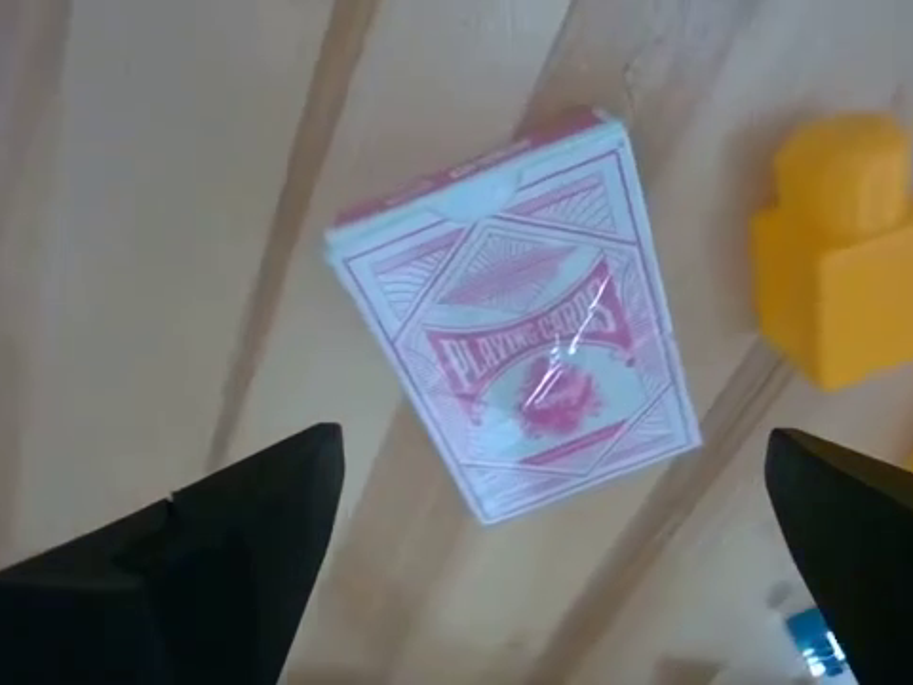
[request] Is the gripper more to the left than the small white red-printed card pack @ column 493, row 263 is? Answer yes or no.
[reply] No.
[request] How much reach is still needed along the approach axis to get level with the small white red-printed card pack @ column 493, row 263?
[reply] 0.031 m.
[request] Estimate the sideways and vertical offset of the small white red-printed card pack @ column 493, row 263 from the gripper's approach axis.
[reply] Left: 0.012 m, up: 0.027 m.
